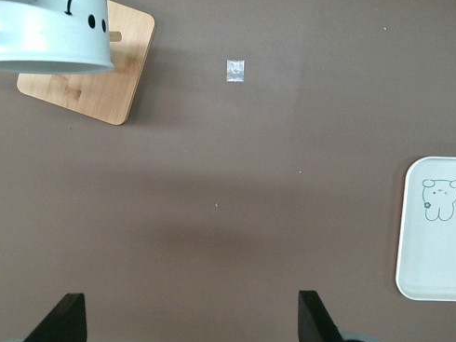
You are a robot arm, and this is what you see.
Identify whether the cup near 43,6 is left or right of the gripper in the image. left
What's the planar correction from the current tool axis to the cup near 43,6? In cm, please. 9.9 left, 15.5 up
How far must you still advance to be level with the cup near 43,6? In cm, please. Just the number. 7.4
